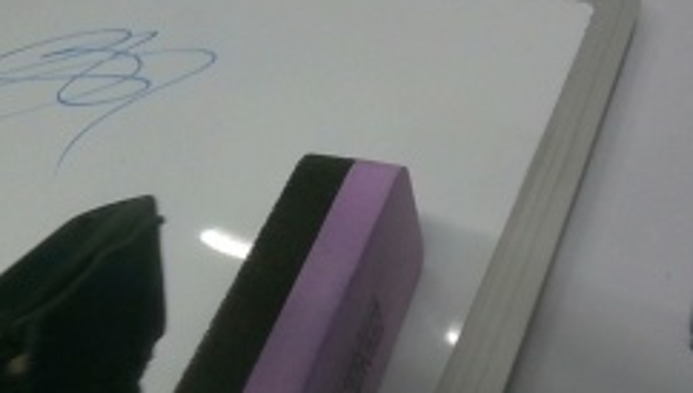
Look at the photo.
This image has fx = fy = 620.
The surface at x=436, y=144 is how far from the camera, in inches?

9.0 in

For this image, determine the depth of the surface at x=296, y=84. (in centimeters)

26.4 cm

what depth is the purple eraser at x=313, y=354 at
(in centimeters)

13.4 cm

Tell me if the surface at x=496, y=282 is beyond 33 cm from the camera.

no

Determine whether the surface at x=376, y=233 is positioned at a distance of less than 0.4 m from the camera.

yes

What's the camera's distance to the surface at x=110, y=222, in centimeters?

8.2 cm

